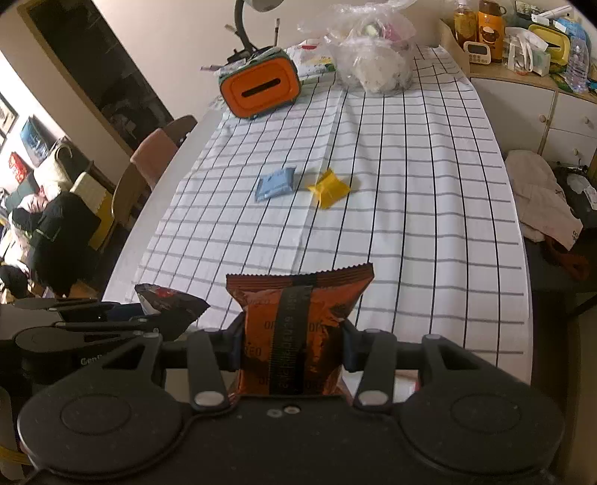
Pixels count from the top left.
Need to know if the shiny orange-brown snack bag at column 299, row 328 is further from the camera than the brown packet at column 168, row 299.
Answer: nope
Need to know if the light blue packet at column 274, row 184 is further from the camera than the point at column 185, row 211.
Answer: nope
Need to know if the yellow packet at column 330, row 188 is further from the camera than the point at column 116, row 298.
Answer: nope
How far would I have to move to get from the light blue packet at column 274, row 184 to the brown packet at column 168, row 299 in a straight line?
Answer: approximately 32.4 centimeters
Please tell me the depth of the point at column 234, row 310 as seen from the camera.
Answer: approximately 39.9 centimeters
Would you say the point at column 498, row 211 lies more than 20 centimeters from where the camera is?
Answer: yep
